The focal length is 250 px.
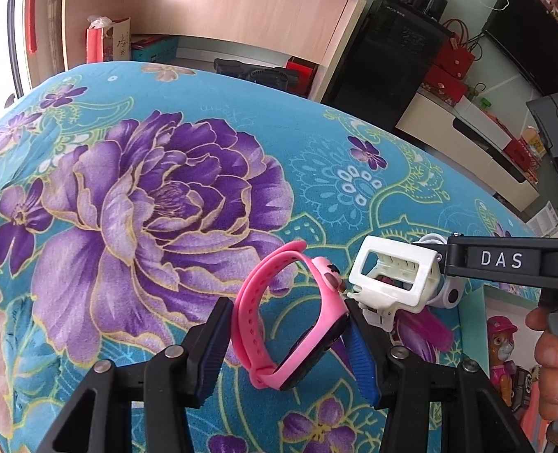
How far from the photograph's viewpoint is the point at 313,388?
11.4 centimetres

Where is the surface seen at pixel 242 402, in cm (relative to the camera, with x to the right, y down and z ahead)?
(-1.8, 8.5, 10.1)

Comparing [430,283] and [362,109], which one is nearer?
[430,283]

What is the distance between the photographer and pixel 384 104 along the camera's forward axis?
40.06 inches

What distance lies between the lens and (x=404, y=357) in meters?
0.067

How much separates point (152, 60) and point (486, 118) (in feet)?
6.111

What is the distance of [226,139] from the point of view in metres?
0.204

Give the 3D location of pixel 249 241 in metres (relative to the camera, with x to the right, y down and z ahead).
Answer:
(-0.018, 0.010, 0.156)

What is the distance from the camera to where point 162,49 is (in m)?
1.080

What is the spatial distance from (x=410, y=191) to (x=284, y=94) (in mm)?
185

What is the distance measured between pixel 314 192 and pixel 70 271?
18.0 cm

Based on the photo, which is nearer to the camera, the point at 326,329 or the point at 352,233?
the point at 326,329

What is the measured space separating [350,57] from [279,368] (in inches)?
47.12

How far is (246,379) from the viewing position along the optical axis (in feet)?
0.357

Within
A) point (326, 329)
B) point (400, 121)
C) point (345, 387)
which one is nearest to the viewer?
point (326, 329)

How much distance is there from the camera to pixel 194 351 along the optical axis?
0.073 m

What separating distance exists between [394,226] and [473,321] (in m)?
0.107

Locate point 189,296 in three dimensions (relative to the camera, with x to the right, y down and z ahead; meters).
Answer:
(-0.048, 0.037, 0.126)

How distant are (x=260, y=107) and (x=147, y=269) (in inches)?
7.78

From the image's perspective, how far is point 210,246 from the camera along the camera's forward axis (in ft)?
0.482

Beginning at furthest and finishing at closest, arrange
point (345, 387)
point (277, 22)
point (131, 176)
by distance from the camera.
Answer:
point (277, 22) > point (131, 176) > point (345, 387)

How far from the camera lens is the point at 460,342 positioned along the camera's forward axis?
15.3 cm

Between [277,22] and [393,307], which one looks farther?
[277,22]
